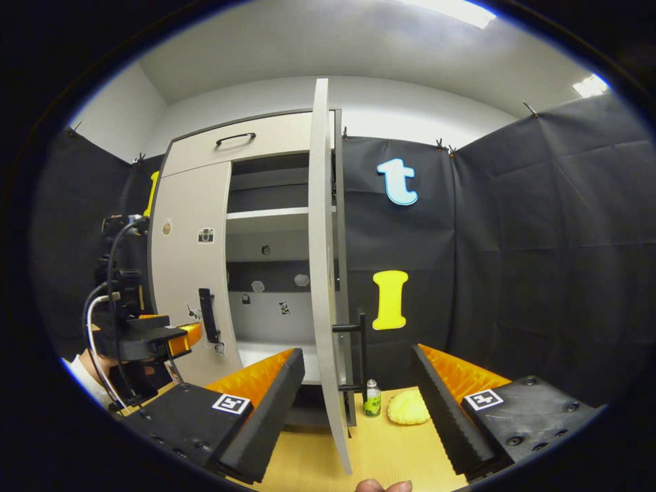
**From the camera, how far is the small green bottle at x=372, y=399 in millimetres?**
535 mm

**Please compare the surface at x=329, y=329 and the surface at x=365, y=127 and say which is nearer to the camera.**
the surface at x=329, y=329

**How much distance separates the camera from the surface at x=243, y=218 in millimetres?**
453 mm

